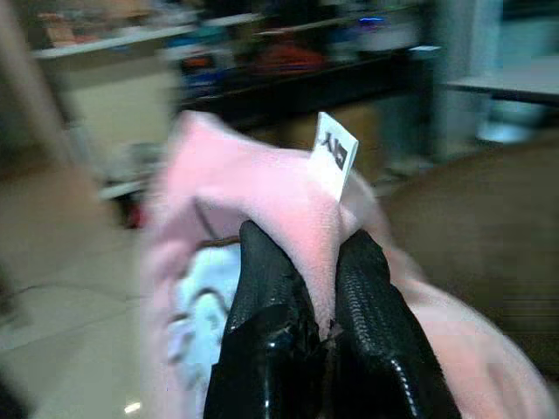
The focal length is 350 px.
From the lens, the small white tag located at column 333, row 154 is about 0.086 m away.
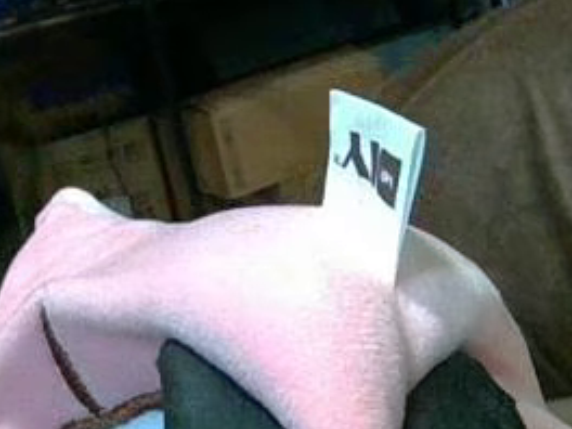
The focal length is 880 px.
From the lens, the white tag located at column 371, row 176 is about 0.092 m away.
